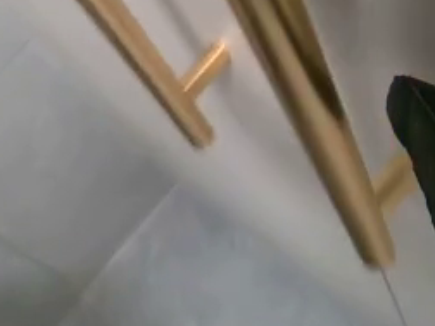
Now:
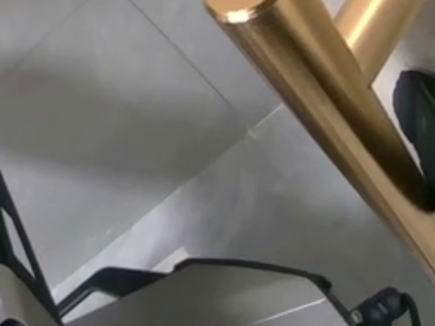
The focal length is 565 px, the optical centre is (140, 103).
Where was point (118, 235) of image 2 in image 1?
out of view
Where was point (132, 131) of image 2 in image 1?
out of view
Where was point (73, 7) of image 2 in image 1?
out of view
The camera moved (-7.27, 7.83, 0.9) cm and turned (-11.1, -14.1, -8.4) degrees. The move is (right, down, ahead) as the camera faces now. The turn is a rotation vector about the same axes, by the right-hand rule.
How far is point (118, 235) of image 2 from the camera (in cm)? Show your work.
In image 1: out of view, so can't triangulate
Depth ≈ 99.0 cm
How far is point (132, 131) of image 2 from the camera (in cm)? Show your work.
In image 1: out of view, so can't triangulate
Depth ≈ 83.4 cm
